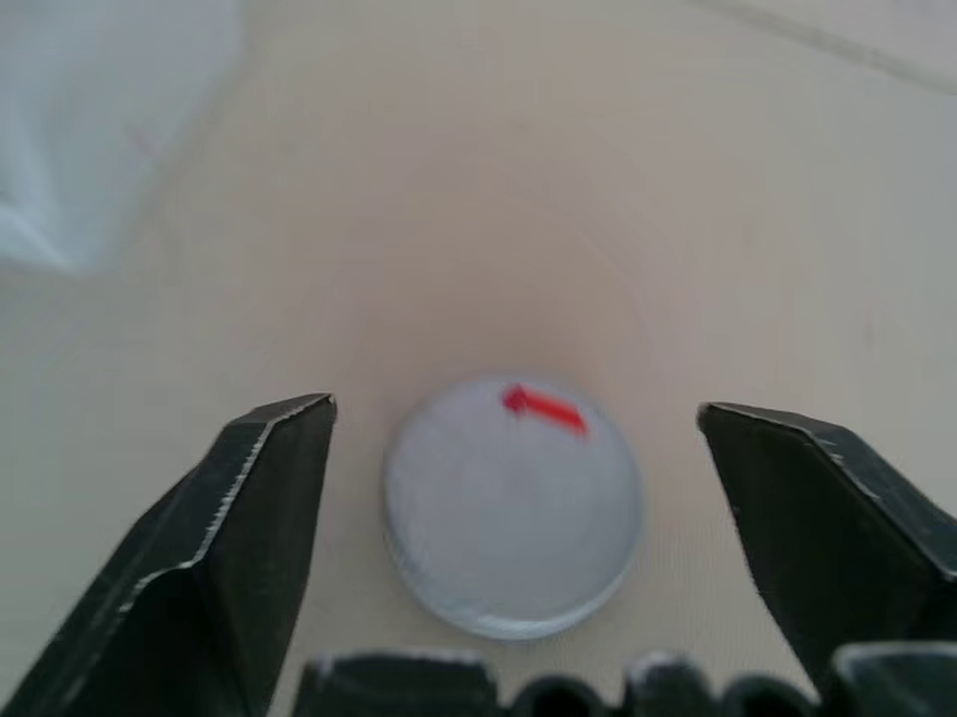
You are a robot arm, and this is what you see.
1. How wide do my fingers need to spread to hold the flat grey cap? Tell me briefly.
About 5.0 cm, judging by the image.
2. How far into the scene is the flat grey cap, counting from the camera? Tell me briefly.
The depth is 11.5 cm.
